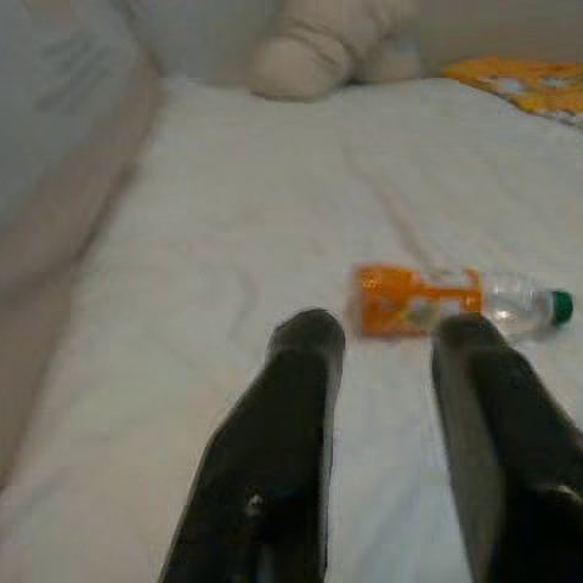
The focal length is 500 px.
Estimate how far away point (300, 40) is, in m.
1.06
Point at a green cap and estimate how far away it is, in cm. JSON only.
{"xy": [562, 298], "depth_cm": 41.9}
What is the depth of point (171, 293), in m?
0.45
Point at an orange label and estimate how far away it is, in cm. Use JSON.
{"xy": [403, 300], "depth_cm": 38.5}
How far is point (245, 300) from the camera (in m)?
0.45
